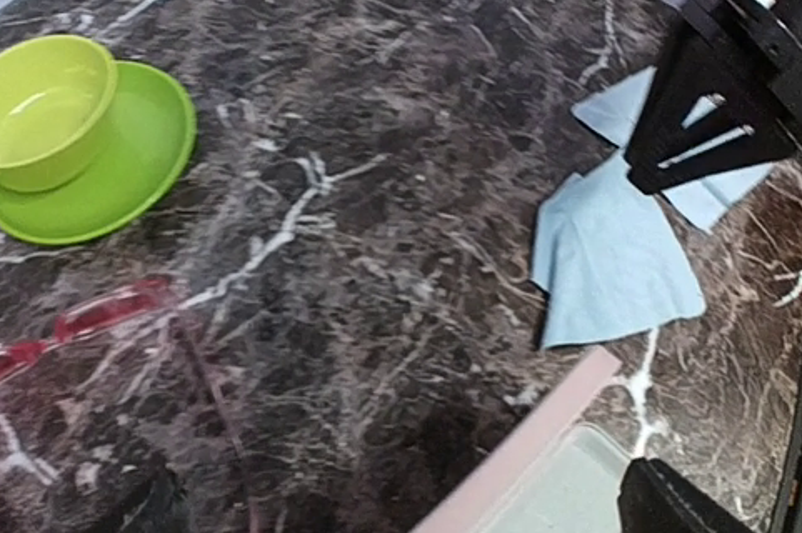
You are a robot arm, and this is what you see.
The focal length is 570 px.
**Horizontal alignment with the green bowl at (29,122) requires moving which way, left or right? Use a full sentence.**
The green bowl at (29,122) lies to the gripper's left.

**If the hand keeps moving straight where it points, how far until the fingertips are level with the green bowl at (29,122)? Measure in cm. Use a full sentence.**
Along where the gripper points, the separation between its tips and the green bowl at (29,122) is 25 cm.

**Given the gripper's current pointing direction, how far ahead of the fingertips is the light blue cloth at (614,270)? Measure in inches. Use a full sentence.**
Only counting the approach direction, the light blue cloth at (614,270) is forward of the fingertip plane by 9 in.

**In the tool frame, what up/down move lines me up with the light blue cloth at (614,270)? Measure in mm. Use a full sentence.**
The up/down move of the end effector in its own frame that lines it up with the light blue cloth at (614,270) is 84 mm down.

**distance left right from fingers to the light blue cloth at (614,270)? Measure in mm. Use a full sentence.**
Centering the tool tip on the light blue cloth at (614,270) calls for a sideways translation of 126 mm right.

